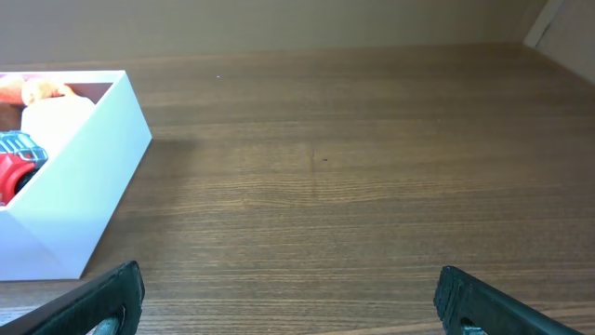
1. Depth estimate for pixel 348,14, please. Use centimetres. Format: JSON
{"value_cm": 55.9}
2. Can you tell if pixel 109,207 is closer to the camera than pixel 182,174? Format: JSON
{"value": true}
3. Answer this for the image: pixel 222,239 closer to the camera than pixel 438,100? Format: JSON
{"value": true}
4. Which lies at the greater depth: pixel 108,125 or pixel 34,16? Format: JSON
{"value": "pixel 34,16"}
